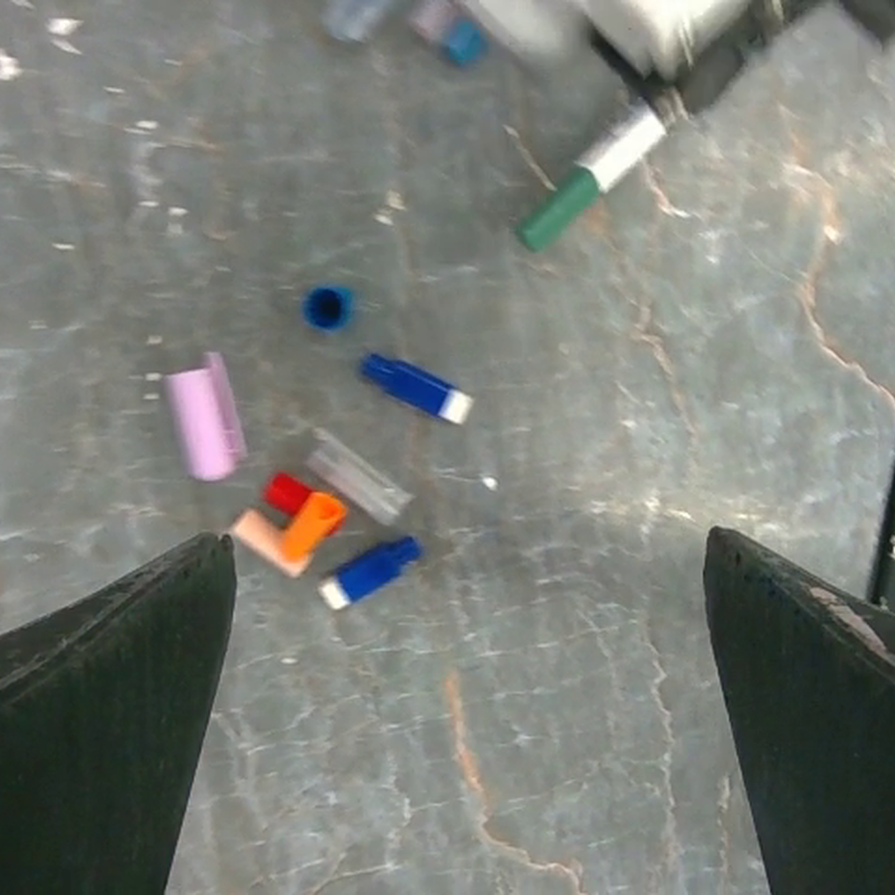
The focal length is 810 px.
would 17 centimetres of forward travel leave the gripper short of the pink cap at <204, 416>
No.
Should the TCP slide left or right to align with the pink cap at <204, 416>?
Left.
